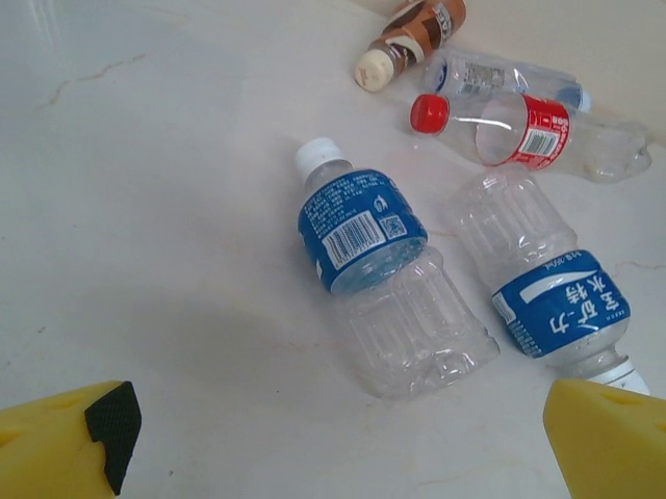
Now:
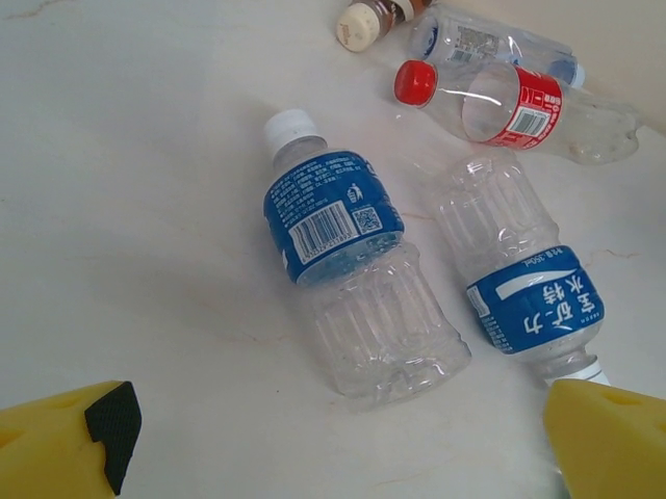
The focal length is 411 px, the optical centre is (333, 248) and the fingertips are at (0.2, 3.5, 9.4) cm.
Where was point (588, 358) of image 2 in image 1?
[619, 358]
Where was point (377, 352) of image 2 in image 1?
[409, 346]
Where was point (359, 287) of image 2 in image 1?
[389, 287]
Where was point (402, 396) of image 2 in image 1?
[435, 386]
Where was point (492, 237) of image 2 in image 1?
[512, 245]
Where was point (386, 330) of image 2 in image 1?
[416, 324]
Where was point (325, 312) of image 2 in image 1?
[358, 312]
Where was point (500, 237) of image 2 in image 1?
[519, 244]
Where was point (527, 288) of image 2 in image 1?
[549, 290]
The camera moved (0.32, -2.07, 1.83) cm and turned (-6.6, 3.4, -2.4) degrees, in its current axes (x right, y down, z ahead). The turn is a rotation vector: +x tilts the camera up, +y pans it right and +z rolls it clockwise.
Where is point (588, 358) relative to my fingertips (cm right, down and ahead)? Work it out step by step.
In image 1: (619, 358)
Lens distortion: small
With the camera's turn undone = (619, 358) rotated by (6.6, -3.4, 2.4) degrees = (574, 316)
Parallax in y = 316 - 358 = -42 px
Pixels from centre = 316 - 248 = 68 px
Depth = (focal length * move down - pixels from centre * move ahead) / parallax = (411 * (-2.07) - 68 * 1.83) / (-42) = (-850.77 - 124.44) / (-42) = -975.21 / (-42) = 23.2 cm
Right of the camera: about 14.6 cm
Down from the camera: about 6.3 cm
From the fingertips = (right, down, depth) - fingertips = (14.6, 6.3, 23.2) - (0.2, 3.5, 9.4) = (14.4, 2.8, 13.8) cm
Between the fingers? no
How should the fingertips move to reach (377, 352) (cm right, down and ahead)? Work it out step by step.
In image 1: (409, 346)
Lens distortion: small
With the camera's turn undone = (409, 346) rotated by (6.6, -3.4, 2.4) degrees = (380, 299)
Parallax in y = 299 - 352 = -53 px
Pixels from centre = 299 - 248 = 51 px
Depth = (focal length * move down - pixels from centre * move ahead) / parallax = (411 * (-2.07) - 51 * 1.83) / (-53) = (-850.77 - 93.33) / (-53) = -944.1 / (-53) = 17.8 cm
Right of the camera = (x - centre x) * depth / focal length = (377 - 333) * 17.8 / 411 = 1.9 cm
Down from the camera = (y - centre y) * depth / focal length = (352 - 248) * 17.8 / 411 = 4.5 cm
From the fingertips = (right, down, depth) - fingertips = (1.9, 4.5, 17.8) - (0.2, 3.5, 9.4) = (1.7, 1.0, 8.4) cm
Between the fingers? no
